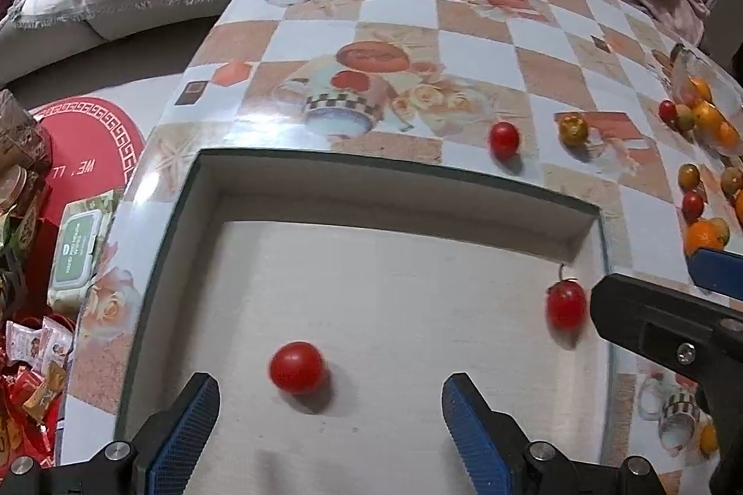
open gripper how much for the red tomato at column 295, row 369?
About 2.3 centimeters across.

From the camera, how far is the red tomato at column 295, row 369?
14.2 centimeters from the camera.

